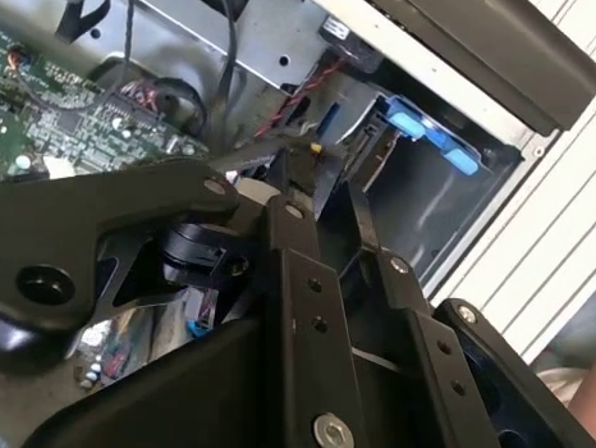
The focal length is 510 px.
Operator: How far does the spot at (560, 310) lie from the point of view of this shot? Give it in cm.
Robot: 49.0 centimeters
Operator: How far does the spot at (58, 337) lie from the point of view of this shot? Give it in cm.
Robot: 6.4 centimeters
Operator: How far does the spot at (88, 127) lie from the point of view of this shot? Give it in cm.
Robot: 31.5 centimeters
